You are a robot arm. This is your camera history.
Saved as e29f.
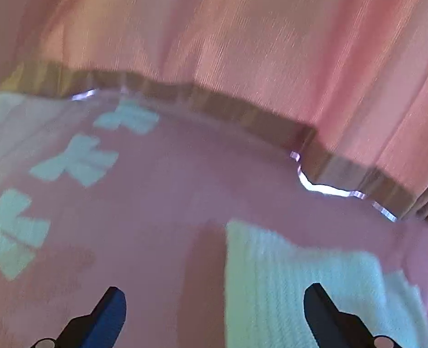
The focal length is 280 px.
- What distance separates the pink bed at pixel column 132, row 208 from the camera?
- around 32.8 cm
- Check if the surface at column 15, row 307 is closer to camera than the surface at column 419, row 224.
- yes
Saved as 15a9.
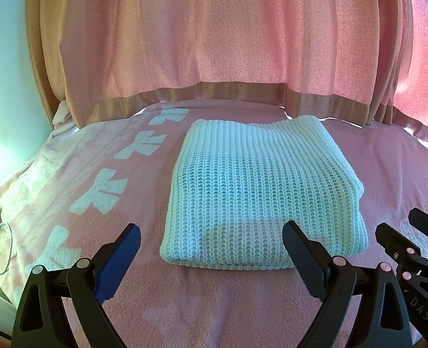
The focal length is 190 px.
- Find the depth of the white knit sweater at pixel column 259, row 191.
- around 19.9 cm
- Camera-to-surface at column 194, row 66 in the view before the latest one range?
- around 45.0 cm
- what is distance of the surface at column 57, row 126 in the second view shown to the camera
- around 47.4 cm
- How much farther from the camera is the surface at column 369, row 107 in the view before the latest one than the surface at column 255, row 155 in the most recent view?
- 15.6 cm
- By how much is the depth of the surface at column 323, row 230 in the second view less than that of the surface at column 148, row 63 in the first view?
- 27.1 cm
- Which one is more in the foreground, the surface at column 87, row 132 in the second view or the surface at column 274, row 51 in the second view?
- the surface at column 274, row 51 in the second view
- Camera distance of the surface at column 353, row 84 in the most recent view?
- around 35.9 cm
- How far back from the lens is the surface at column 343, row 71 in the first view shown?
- around 41.5 cm
